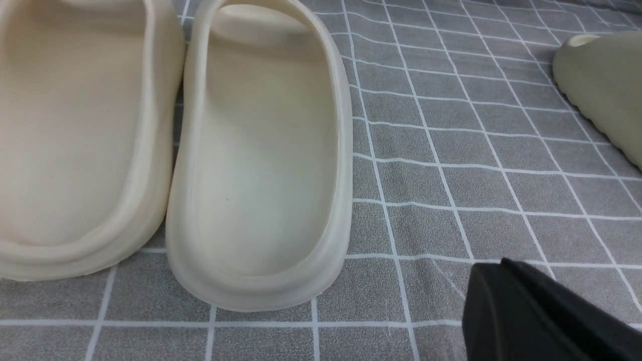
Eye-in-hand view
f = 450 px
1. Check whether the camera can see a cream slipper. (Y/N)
Y.
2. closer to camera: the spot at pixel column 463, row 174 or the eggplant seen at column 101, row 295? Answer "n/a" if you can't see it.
n/a
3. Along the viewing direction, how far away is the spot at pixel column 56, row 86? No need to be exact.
26 cm.
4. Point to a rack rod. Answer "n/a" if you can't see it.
n/a
